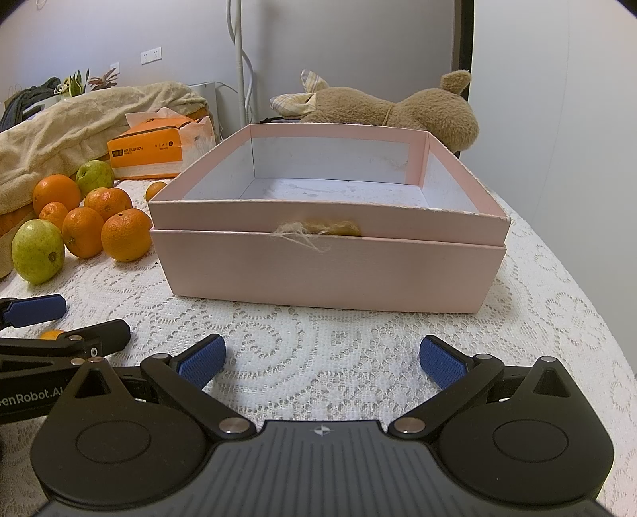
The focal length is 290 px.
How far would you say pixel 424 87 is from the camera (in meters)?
1.514

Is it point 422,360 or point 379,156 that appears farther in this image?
point 379,156

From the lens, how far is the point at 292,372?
0.139 meters

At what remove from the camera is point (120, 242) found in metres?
0.191

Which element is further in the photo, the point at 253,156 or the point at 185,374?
the point at 253,156

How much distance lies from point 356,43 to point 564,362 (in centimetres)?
184.4

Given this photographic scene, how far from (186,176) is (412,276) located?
6.03 inches

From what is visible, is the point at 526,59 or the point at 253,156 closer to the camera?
the point at 253,156

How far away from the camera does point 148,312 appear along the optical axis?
0.548ft

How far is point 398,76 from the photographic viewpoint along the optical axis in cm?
148.5

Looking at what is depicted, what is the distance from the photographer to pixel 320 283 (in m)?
0.158

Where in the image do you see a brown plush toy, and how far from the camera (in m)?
(390, 111), 0.307 m

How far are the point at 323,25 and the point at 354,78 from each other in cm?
39.2

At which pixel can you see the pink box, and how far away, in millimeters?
(330,270), 151 millimeters

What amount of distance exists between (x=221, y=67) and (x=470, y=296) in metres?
1.901

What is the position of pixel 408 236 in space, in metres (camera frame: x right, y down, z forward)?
(0.041, -0.015, 0.138)

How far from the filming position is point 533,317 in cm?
16.1

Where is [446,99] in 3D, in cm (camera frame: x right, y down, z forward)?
(14.2, -19.3, 27.9)

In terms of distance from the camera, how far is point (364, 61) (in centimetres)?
143.3
